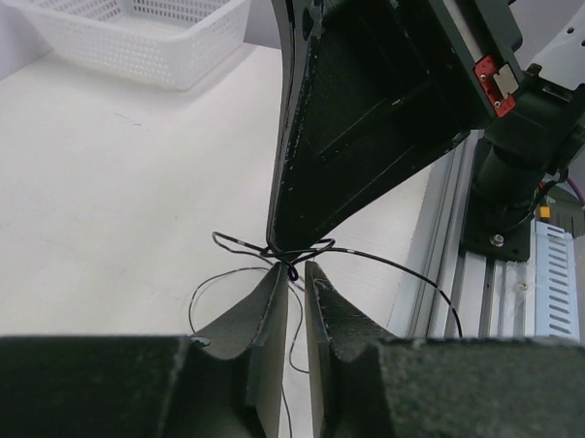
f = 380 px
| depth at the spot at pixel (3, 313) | 0.361 metres |
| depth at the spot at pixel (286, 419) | 0.300 metres |
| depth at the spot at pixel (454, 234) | 0.424 metres |
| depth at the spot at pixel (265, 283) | 0.119 metres |
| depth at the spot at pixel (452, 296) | 0.375 metres |
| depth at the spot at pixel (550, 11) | 0.564 metres |
